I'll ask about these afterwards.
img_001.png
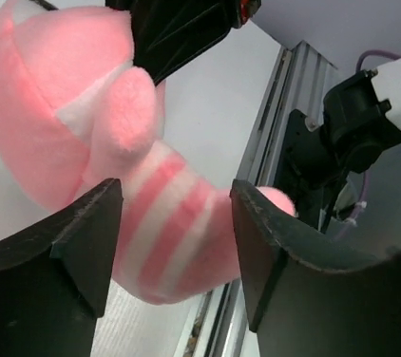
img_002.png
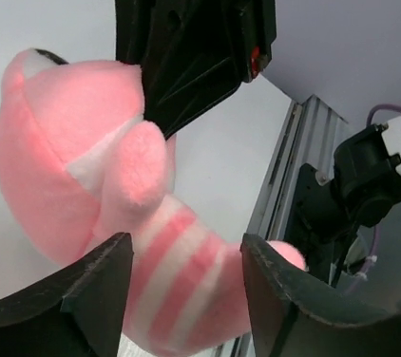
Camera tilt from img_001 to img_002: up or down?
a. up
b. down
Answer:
a
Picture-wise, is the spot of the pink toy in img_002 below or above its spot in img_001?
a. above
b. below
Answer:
b
